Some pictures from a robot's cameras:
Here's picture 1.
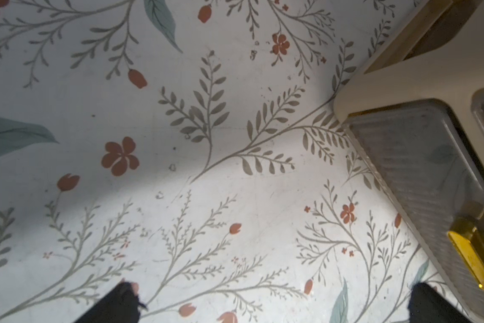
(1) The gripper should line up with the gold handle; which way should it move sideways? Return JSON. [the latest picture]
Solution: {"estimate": "right"}
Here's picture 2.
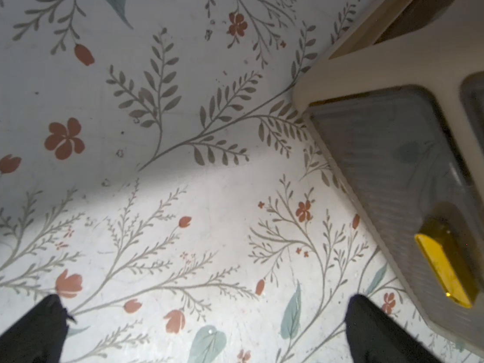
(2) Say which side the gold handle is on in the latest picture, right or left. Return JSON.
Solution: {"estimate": "right"}
